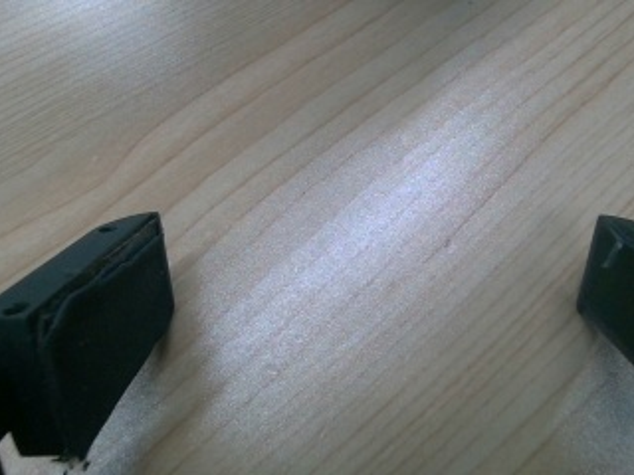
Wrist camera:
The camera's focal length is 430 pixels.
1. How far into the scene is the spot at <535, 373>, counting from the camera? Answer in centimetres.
It's roughly 9.1 centimetres from the lens.
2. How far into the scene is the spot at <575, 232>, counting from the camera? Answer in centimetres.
It's roughly 10.3 centimetres from the lens.
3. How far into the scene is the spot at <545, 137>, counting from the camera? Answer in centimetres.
It's roughly 11.4 centimetres from the lens.
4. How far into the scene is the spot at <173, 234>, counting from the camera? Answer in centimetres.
It's roughly 10.7 centimetres from the lens.
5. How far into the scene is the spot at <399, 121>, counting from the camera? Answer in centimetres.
It's roughly 11.8 centimetres from the lens.
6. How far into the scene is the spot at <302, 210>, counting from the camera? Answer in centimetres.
It's roughly 10.8 centimetres from the lens.
